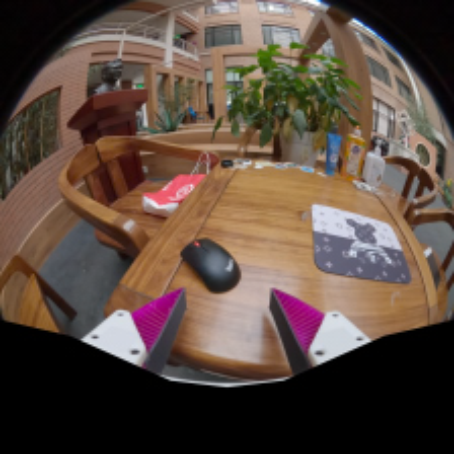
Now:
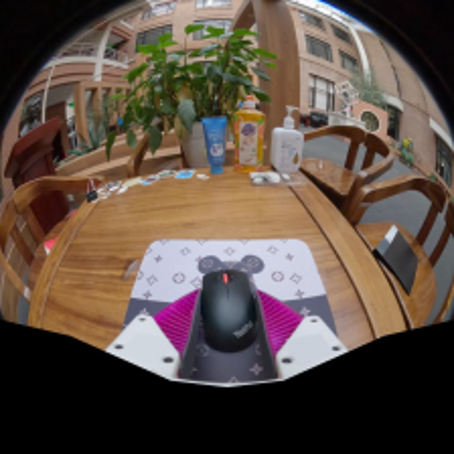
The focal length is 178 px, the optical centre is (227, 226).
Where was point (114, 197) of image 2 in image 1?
[253, 170]
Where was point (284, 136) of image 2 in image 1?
[375, 160]
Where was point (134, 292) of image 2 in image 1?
[315, 228]
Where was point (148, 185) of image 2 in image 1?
[281, 169]
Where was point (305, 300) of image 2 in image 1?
[394, 250]
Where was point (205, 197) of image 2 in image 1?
[331, 188]
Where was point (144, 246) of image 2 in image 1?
[306, 205]
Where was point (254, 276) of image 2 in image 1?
[374, 233]
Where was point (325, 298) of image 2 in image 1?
[402, 253]
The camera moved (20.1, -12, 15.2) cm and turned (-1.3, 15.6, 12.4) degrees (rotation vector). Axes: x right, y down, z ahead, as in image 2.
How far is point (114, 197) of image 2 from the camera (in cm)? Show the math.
Same point in image 1: (253, 170)
Lens distortion: too large to triangulate
Depth ~ 41.3 cm
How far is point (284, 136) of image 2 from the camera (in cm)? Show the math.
Same point in image 1: (375, 160)
Lens distortion: too large to triangulate
Depth ~ 42.0 cm
